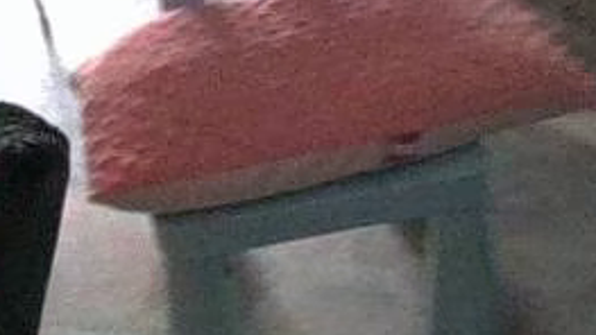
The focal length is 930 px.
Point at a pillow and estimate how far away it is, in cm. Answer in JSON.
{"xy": [273, 91], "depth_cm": 74.4}
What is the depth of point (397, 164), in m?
0.748
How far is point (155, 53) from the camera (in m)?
0.783
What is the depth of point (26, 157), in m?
0.093
